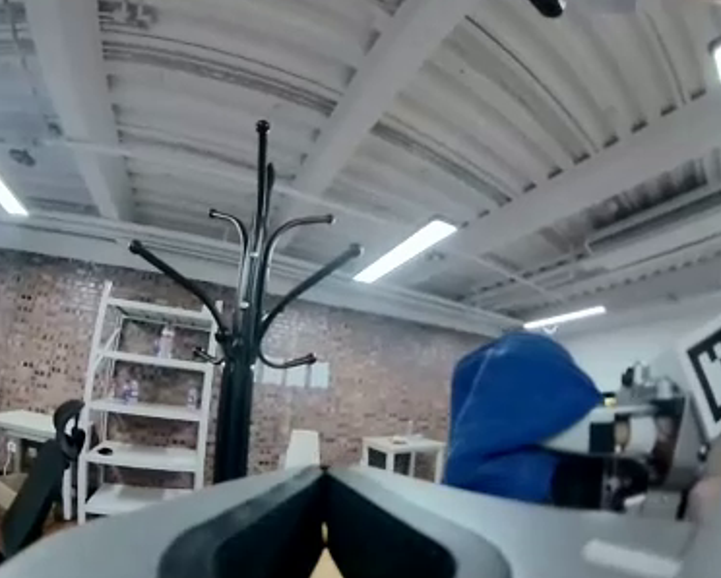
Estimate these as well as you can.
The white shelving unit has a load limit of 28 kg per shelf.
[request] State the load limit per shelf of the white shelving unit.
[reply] 28 kg
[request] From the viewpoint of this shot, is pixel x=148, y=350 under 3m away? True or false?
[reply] true
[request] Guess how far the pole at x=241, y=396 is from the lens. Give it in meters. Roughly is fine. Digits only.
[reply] 0.4
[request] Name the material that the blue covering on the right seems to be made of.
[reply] fabric
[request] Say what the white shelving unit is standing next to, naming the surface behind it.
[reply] the brick wall
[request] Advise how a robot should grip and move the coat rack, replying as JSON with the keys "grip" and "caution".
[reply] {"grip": "hold the thick central post firmly", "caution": "keep it upright and move slowly so it does not tip or catch its arms on anything"}
